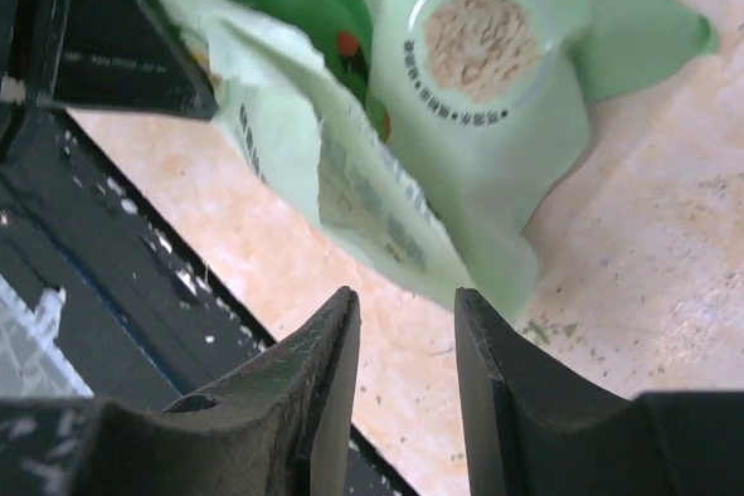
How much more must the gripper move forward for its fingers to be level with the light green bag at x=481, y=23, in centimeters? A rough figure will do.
Looks like 10 cm.
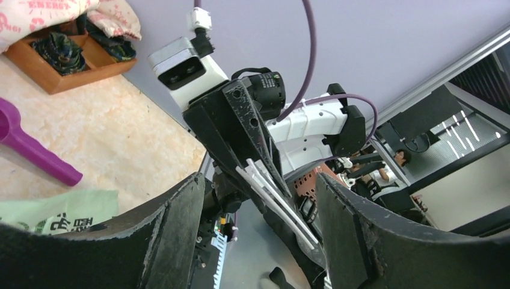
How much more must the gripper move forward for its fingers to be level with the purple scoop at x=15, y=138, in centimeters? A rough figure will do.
Looks like 16 cm.
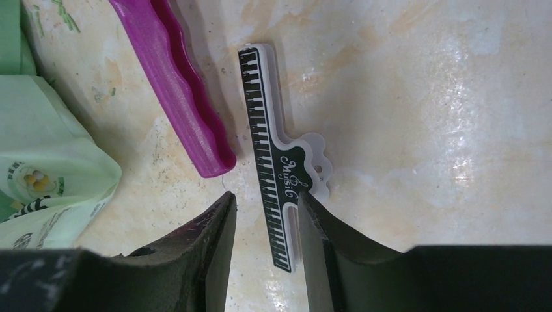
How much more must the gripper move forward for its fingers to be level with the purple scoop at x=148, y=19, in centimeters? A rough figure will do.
Looks like 6 cm.
